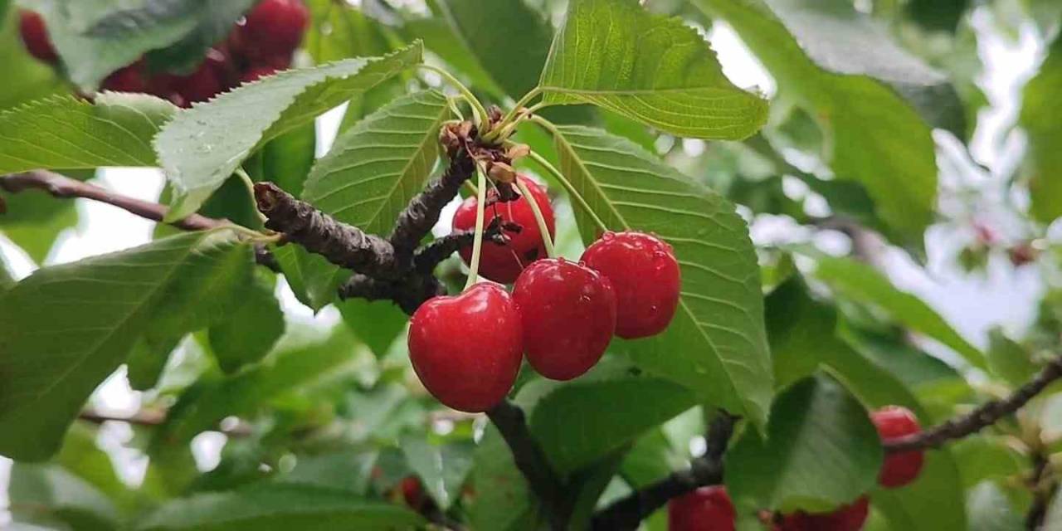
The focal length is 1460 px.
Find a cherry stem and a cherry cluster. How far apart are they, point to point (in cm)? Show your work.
Cherry stem: pixel (478, 227), depth ≈ 27.2 cm
Cherry cluster: pixel (538, 305), depth ≈ 26.5 cm
Difference across the image ≈ 1.8 cm
Depth difference = 27.2 - 26.5 = 0.7 cm
Straight-line distance = sqrt(difference across the image^2 + depth difference^2) = sqrt(1.8^2 + 0.7^2) = 1.9 cm
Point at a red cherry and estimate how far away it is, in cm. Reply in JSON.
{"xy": [467, 346], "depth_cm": 25.5}
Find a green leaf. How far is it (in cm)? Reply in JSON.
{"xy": [704, 260], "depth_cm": 31.3}
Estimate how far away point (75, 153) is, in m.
0.274
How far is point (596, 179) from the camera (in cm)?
31.1
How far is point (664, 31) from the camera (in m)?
0.252
